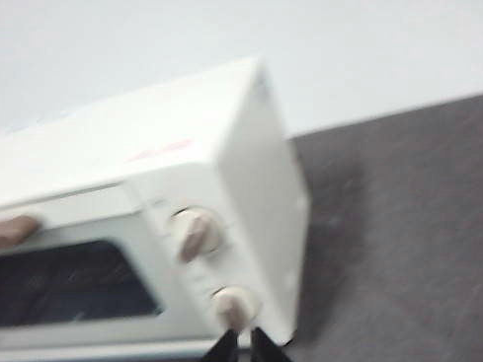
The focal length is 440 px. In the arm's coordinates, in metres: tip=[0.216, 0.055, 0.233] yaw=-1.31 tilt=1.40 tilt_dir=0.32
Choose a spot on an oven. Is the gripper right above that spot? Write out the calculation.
Oven: at (117, 216)
Spot straight below the gripper: below the picture
Gap right in the picture ≈ -0.102 m
Gap up in the picture ≈ 0.179 m
Picture right, in the arm's axes = (cos(yaw), sin(yaw)) = (cos(-1.31), sin(-1.31)) = (0.258, -0.966)
Picture up, in the arm's axes = (-sin(yaw), cos(yaw)) = (0.966, 0.258)
Move = gap right × picture right + gap up × picture up = -0.102 × (0.258, -0.966) + 0.179 × (0.966, 0.258) = (0.147, 0.145) m
New position = tip + move = (0.216, 0.055) + (0.147, 0.145) = (0.363, 0.200) m
Distance to move = √(0.147² + 0.145²) = 0.206 m
Lined up (within 0.02 m)? 0.206 ≥ 0.02, so no
